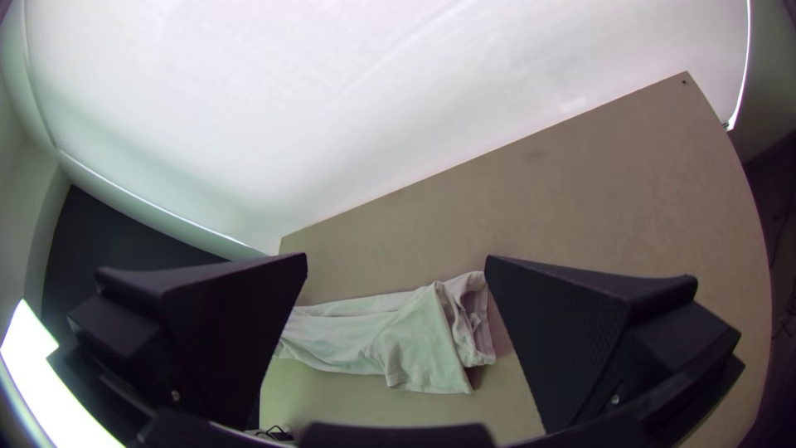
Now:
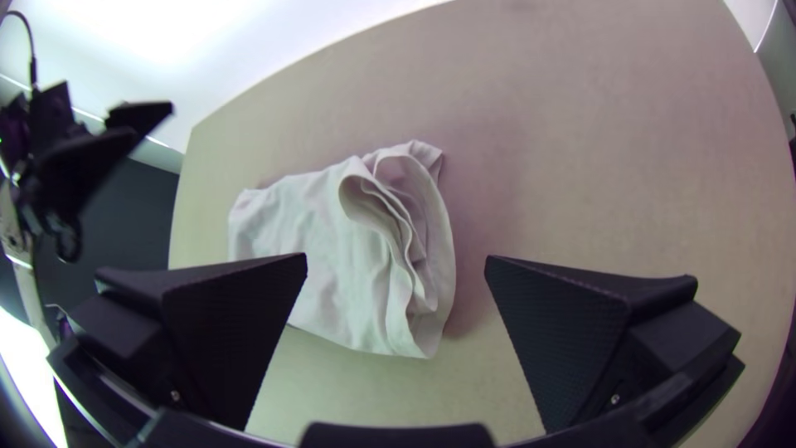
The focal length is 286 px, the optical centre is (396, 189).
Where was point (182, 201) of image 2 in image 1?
hidden
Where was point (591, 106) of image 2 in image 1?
[576, 232]
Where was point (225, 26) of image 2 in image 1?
[315, 169]
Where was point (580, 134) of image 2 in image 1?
[569, 253]
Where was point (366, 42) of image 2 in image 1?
[429, 188]
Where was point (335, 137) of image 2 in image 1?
[416, 262]
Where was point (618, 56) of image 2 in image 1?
[597, 188]
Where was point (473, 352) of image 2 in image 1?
[509, 390]
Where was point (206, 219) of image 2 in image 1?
[307, 315]
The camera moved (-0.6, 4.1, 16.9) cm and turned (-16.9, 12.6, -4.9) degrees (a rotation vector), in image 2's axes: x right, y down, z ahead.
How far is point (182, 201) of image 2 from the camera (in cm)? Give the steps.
Same point in image 1: hidden, so can't triangulate
Depth by eye ≈ 61.6 cm
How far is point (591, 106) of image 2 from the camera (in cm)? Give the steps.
Same point in image 1: (576, 232)
Lens distortion: too large to triangulate
Depth by eye ≈ 19.0 cm
